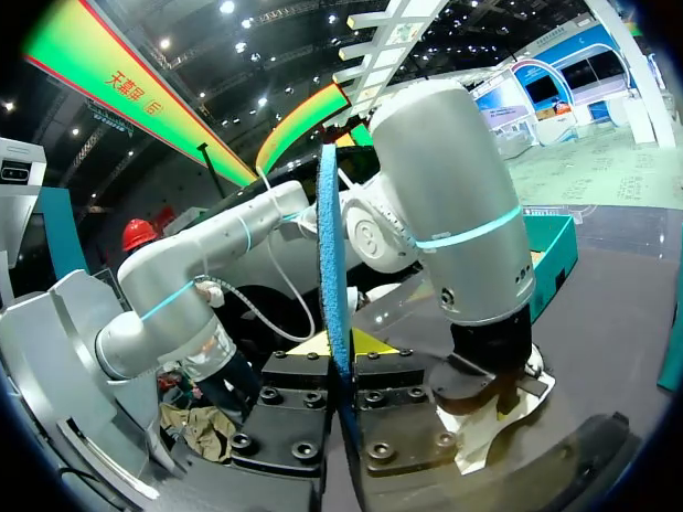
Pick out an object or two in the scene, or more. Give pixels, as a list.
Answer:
- insole (328, 268)

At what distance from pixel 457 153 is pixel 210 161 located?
766.2 cm

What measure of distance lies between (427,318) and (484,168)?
0.650m

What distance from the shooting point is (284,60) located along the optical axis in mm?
4405

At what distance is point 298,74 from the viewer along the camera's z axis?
202.09 inches

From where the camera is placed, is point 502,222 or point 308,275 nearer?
point 502,222

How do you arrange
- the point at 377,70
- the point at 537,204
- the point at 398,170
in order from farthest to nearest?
the point at 377,70 → the point at 537,204 → the point at 398,170

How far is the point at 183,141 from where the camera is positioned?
15.439 feet

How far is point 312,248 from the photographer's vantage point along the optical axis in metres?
2.586

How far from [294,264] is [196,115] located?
5106 mm

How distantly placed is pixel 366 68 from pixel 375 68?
0.380 m

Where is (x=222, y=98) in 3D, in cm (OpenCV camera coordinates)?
(-322.0, -416.7, 462.6)

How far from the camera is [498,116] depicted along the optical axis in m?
4.901

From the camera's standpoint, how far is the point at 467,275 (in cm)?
14.7

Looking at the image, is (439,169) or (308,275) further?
(308,275)

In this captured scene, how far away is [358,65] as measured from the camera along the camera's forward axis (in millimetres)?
5598

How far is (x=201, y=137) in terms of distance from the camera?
5.057 m

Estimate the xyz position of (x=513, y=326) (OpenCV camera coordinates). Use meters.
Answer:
(0.143, 0.060, 0.150)
